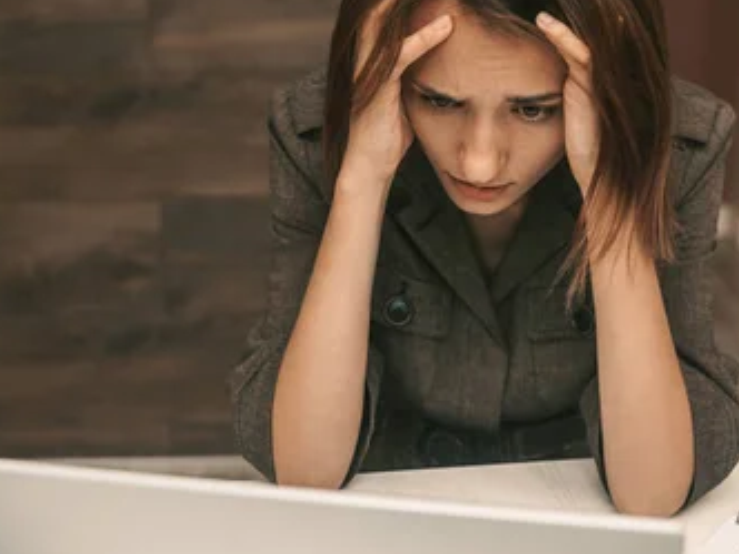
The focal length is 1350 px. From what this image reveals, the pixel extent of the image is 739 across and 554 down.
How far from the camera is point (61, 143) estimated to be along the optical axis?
2601 millimetres

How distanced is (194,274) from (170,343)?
0.50 feet

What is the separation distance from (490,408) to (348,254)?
258mm

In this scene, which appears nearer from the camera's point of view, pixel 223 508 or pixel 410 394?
pixel 223 508

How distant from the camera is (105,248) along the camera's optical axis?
266 cm

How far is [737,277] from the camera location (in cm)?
413

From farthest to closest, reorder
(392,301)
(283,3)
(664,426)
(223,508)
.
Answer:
(283,3)
(392,301)
(664,426)
(223,508)

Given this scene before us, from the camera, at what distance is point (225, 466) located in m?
2.80

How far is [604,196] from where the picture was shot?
1.21 meters

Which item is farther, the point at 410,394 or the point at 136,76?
the point at 136,76

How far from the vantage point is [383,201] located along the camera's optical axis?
1.28 meters

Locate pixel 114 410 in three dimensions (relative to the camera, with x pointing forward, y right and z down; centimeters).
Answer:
(277, -52, 27)

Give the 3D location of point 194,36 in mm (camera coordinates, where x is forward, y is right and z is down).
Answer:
(2538, -326, -449)

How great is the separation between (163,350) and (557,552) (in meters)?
2.13

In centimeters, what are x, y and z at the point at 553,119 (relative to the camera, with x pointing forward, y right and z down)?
(121, 17, -14)

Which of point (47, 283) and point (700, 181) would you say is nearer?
point (700, 181)

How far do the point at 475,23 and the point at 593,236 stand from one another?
0.22 metres

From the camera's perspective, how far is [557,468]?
127 cm

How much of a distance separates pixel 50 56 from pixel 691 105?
5.01 ft

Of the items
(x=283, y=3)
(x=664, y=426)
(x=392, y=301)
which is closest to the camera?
(x=664, y=426)

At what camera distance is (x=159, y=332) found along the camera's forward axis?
2.71 metres

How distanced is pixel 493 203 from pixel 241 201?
4.73 ft

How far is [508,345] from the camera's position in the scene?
140cm
